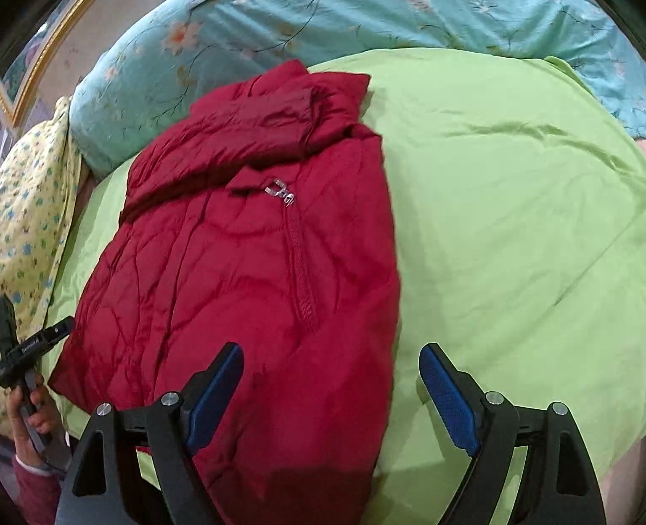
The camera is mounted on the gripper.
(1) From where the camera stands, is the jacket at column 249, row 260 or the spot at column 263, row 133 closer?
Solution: The jacket at column 249, row 260.
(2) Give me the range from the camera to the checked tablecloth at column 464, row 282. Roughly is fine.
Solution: Checked tablecloth not found.
